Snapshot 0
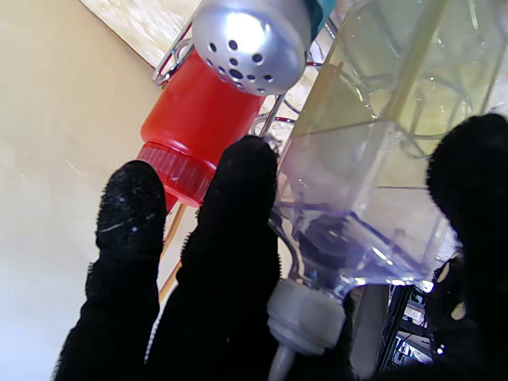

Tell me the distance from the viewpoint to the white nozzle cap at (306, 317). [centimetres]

approximately 7.1 cm

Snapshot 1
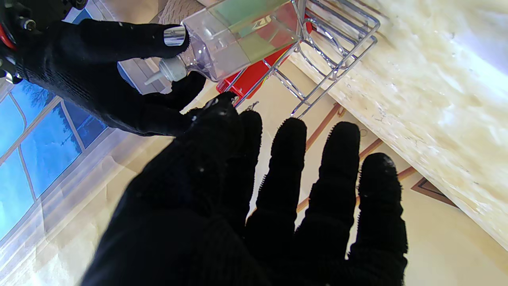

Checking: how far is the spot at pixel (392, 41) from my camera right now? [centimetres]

approximately 16.9 cm

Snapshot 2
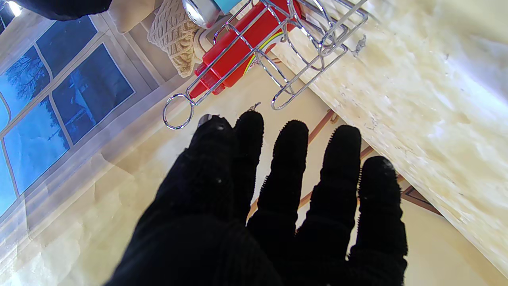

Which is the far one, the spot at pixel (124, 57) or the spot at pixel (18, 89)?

the spot at pixel (18, 89)

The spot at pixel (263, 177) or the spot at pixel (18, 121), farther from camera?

the spot at pixel (18, 121)

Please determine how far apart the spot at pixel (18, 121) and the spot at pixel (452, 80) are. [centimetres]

approximately 101.1 cm

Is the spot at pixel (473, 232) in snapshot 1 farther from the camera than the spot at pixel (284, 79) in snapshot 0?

yes

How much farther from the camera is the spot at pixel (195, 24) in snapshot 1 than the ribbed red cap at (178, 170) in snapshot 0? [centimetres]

3.8 cm

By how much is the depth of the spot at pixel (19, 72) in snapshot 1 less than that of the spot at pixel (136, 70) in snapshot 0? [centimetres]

15.5 cm

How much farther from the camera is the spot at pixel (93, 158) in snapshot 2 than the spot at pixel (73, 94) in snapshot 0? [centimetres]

25.1 cm

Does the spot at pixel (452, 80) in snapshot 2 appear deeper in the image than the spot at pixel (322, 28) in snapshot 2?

no

